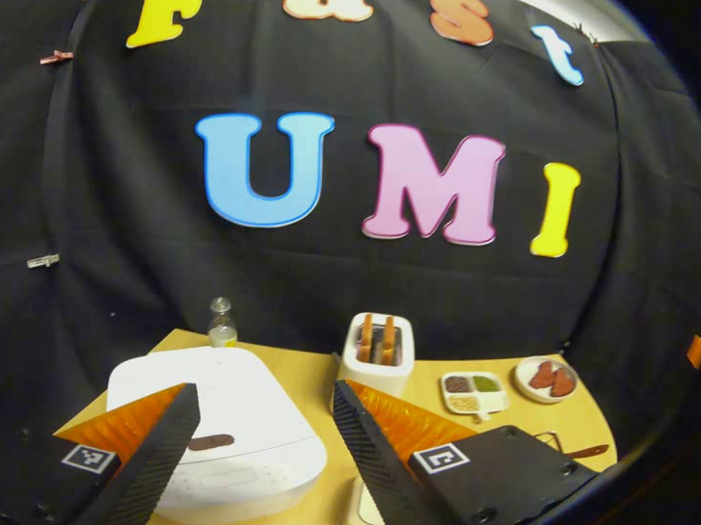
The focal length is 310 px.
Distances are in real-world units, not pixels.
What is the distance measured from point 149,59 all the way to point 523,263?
1172 millimetres

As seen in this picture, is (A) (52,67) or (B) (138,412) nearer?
(B) (138,412)

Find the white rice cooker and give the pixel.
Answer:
[230, 433]

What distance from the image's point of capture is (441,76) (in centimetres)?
58.9

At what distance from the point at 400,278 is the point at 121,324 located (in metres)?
0.824

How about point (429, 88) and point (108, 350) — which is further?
point (108, 350)

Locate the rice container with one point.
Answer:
(361, 506)

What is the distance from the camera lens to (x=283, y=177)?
661mm

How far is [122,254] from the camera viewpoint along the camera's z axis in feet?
2.242

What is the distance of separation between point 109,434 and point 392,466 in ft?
0.320

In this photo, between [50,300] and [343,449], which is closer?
[343,449]

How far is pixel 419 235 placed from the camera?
0.715m

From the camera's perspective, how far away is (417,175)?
26.53 inches

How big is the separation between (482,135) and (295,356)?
75.1 centimetres

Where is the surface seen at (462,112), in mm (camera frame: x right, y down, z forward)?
(289, -378, 610)

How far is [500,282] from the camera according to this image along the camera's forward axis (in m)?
0.755

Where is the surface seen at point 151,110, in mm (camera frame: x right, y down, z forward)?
(-477, -449, 572)

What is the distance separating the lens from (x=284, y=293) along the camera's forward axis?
735mm

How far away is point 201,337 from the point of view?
0.731 metres
